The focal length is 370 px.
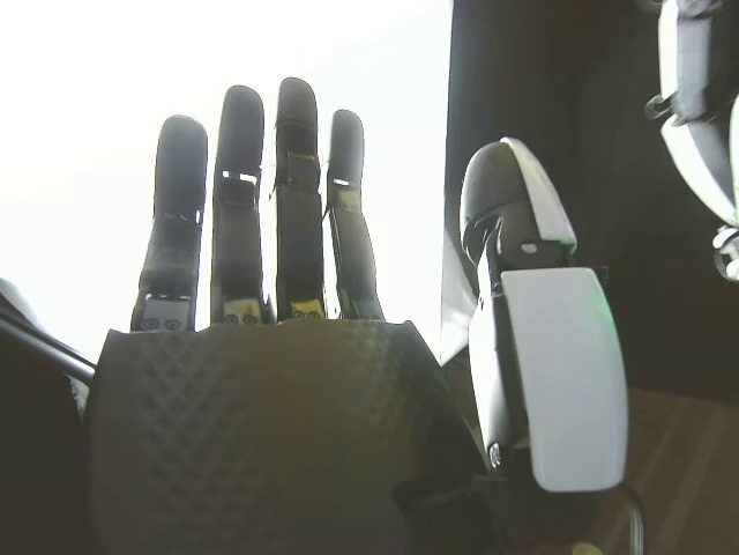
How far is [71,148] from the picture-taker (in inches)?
11.86

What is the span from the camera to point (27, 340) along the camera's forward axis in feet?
1.12

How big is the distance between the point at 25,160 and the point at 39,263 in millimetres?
89

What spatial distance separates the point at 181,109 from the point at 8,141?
0.457ft

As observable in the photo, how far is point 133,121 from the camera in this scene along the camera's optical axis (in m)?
0.32

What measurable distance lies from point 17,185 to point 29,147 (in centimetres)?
3.3

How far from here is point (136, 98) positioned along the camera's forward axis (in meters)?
0.32

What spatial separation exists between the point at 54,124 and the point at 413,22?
40.0 cm

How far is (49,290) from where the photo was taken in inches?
12.88

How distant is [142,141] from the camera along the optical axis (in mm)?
330

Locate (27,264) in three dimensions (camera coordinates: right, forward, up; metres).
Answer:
(-0.305, 0.309, 0.030)

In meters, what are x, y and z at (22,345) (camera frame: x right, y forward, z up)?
(-0.345, 0.344, -0.047)

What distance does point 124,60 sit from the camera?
301 millimetres

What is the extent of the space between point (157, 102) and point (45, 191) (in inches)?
4.88

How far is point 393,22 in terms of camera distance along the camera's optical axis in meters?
0.43

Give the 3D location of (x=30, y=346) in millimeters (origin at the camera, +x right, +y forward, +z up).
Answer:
(-335, 343, -47)

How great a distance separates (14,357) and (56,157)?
20.6 centimetres

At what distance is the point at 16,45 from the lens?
25.7 centimetres
